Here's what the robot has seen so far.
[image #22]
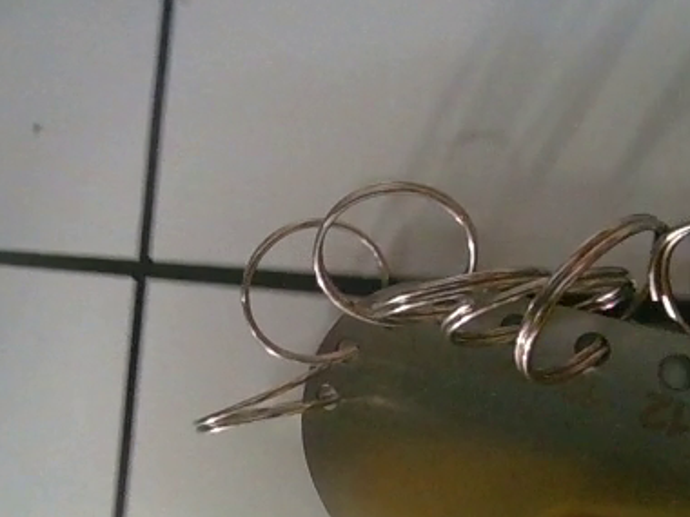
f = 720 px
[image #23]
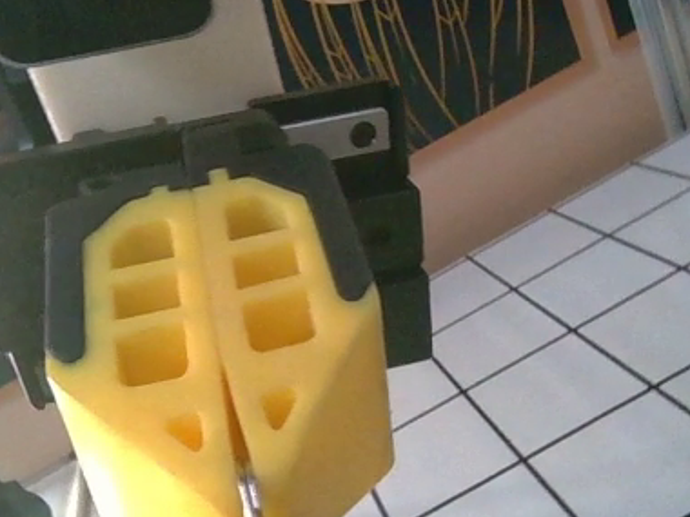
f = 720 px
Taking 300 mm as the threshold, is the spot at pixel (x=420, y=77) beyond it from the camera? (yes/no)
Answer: yes
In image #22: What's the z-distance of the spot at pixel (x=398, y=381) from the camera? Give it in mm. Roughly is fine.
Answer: 104 mm
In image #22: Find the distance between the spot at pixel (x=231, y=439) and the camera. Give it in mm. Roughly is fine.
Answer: 125 mm
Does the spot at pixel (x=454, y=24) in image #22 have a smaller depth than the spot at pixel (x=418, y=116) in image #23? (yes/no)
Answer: yes
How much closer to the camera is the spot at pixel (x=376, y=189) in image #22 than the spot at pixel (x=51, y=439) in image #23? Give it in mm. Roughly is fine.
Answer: 659 mm
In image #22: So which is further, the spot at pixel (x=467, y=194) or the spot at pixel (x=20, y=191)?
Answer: the spot at pixel (x=20, y=191)
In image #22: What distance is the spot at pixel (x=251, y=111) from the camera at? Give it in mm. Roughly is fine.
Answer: 131 mm
